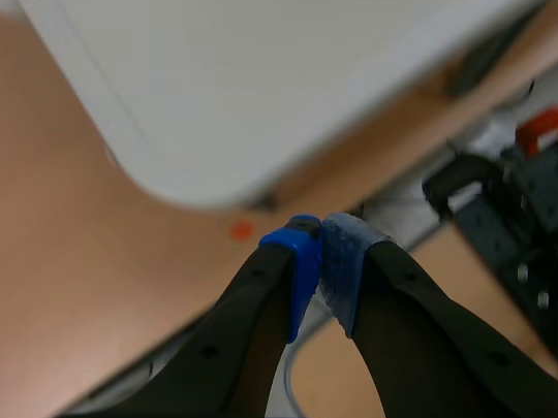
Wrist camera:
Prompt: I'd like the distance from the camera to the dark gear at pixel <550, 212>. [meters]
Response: 0.377

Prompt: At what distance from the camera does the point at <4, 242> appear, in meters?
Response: 0.498

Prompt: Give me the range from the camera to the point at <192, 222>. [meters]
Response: 0.464

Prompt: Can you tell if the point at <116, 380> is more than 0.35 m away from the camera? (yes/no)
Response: Yes.

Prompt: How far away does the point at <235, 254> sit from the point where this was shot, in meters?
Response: 0.455

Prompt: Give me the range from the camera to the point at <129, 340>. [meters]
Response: 0.467

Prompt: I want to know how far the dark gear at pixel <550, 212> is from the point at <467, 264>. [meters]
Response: 0.089

